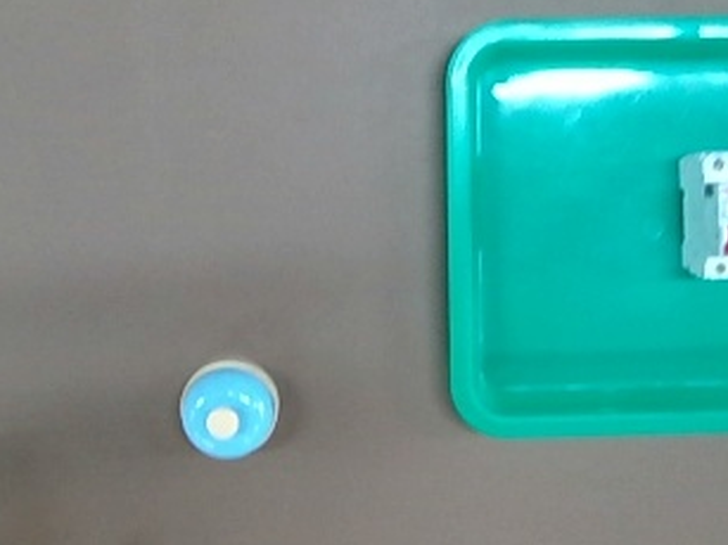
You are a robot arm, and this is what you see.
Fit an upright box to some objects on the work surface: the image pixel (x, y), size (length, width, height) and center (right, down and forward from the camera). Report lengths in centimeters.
- blue round button: [228, 411], [5.7, 5.6, 3.9], [-8.5, 8.7, 59.8] cm

